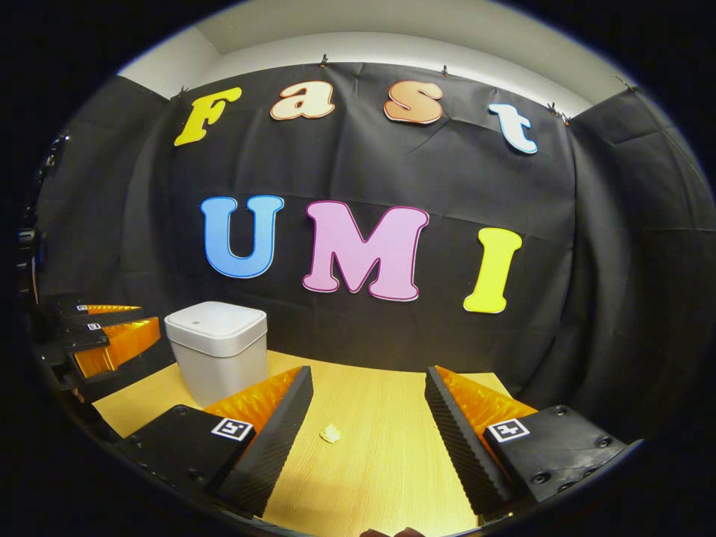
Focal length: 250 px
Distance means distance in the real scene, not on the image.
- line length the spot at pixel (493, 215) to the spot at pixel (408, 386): 699 mm.
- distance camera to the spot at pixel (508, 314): 712 mm.
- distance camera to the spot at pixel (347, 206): 714 mm.
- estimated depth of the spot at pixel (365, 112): 658 mm.
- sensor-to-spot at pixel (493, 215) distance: 674 mm.
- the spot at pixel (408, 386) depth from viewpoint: 684 mm.
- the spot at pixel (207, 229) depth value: 748 mm.
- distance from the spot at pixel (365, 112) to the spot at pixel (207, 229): 739 mm.
